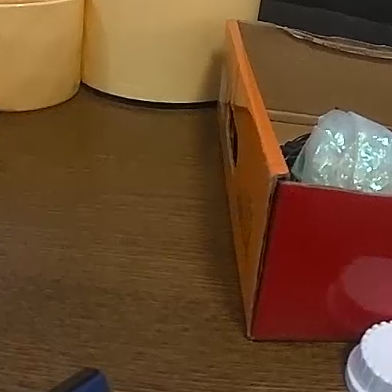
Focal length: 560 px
| pixel [280, 351]/pixel [329, 80] closer to camera | pixel [280, 351] |
| the yellow mug at [16, 47] depth value | 36 centimeters |
| larger camera distance pixel [254, 296] or pixel [120, 136] | pixel [120, 136] |
| estimated depth of pixel [261, 304] | 20 centimeters |
